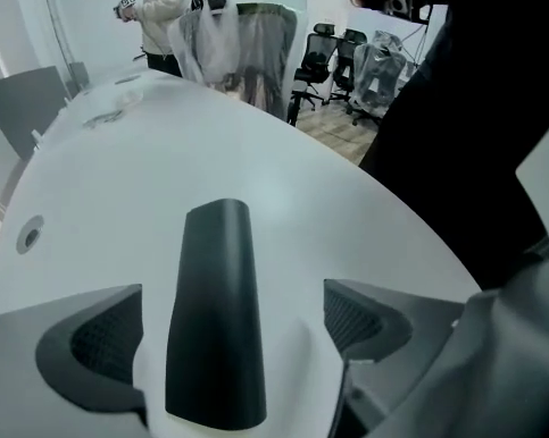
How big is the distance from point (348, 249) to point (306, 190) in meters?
0.087

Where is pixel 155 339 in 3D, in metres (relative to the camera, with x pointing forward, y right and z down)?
(0.104, -0.092, 0.104)

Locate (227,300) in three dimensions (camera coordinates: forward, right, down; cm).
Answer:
(9.6, -2.7, 5.0)

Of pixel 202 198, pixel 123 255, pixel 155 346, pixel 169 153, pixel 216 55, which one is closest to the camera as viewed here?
pixel 155 346

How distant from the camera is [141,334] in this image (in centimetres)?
6.5

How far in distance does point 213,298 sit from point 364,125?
3.251 meters

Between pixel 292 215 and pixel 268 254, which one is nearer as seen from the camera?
pixel 268 254

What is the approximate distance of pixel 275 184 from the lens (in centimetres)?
21.7

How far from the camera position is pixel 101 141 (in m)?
0.233

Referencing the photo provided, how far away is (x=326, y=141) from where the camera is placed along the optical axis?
200.9 centimetres

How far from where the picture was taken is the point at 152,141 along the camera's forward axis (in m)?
0.245

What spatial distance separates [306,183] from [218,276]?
0.546 feet

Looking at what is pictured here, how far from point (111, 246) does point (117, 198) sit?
77 millimetres

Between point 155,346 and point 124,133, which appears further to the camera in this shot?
point 124,133

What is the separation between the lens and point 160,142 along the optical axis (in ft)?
0.802

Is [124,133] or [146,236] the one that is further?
[124,133]

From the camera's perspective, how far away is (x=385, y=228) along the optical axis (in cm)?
19.9

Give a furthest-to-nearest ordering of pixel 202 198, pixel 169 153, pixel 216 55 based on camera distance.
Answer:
pixel 216 55, pixel 169 153, pixel 202 198

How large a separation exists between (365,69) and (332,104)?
3.567ft

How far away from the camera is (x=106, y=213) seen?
15.4 centimetres

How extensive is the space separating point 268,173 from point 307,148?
0.093 m

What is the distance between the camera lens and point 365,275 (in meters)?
0.165

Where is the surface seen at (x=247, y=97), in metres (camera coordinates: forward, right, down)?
(0.639, -0.104, -0.541)
